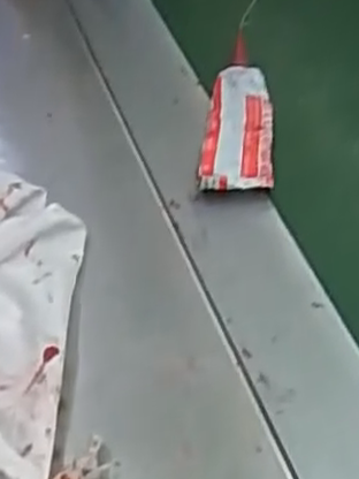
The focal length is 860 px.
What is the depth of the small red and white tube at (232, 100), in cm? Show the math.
Opposite edges: (240, 29), (240, 189)
True span ≈ 8.5 cm
Span in pixels = 189 - 29 = 160 px
Distance from the camera = focal length × true span / span in pixels = 860 × 8.5 / 160 = 45.7 cm
